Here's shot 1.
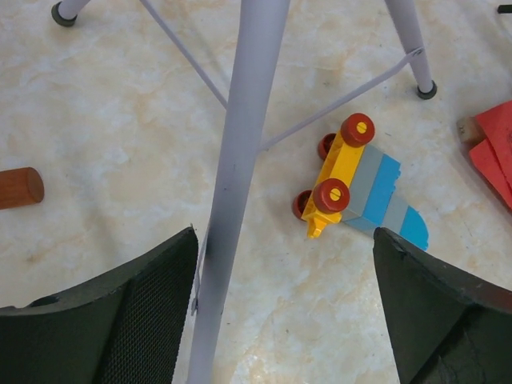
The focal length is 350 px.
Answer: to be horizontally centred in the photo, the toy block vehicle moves left.
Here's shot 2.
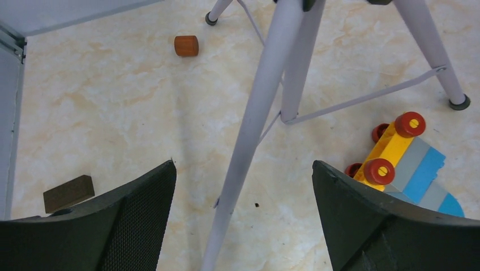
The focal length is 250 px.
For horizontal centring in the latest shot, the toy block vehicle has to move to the left.
